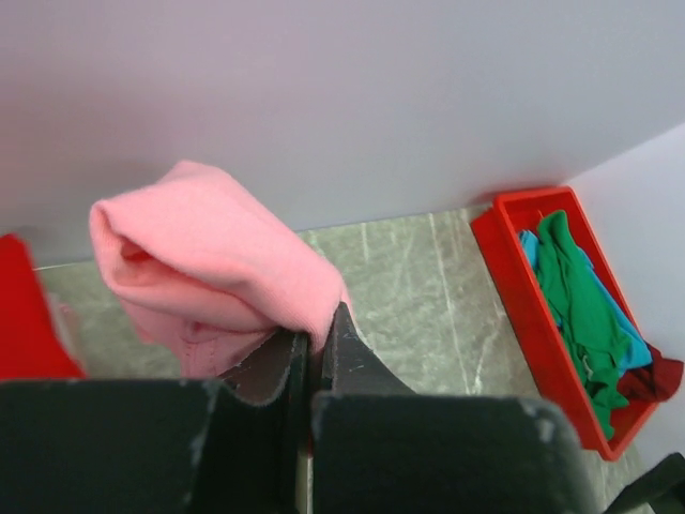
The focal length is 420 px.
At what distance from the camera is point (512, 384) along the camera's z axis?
0.659 meters

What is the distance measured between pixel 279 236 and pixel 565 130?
530 millimetres

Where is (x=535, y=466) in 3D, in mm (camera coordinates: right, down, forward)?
(14, 15, 30)

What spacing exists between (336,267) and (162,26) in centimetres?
38.3

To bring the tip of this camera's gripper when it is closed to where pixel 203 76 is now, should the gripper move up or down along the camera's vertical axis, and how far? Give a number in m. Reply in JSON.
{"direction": "up", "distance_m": 0.115}

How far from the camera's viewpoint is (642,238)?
2.543ft

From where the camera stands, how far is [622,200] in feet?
2.588

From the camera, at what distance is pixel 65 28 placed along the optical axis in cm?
16.9

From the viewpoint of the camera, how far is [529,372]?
2.275 feet

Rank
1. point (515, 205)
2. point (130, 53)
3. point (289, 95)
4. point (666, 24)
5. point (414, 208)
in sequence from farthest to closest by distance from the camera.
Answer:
point (515, 205) → point (414, 208) → point (666, 24) → point (289, 95) → point (130, 53)

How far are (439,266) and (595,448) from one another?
0.357 metres

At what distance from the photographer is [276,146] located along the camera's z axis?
318mm

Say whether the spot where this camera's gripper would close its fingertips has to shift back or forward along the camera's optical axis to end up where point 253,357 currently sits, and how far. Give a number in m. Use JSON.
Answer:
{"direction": "back", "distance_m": 0.057}

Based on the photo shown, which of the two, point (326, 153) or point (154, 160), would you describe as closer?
point (154, 160)

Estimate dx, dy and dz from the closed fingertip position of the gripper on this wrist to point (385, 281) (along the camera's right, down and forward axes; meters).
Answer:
(0.068, 0.012, 0.433)

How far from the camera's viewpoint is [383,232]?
0.612m

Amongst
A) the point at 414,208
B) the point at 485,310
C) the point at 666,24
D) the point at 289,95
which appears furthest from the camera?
the point at 485,310

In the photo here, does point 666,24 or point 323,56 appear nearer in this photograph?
point 323,56

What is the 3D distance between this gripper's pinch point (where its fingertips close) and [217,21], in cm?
14.4

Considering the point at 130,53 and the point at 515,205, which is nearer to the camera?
the point at 130,53

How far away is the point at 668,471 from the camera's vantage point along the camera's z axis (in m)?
0.400

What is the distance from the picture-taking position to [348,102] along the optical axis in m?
0.295

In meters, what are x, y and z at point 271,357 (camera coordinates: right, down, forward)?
(-0.015, 0.021, 0.092)

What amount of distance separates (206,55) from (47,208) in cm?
17.1

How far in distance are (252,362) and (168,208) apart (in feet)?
0.172

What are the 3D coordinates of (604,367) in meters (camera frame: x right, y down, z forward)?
(0.458, 0.188, 0.722)

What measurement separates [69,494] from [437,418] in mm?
27
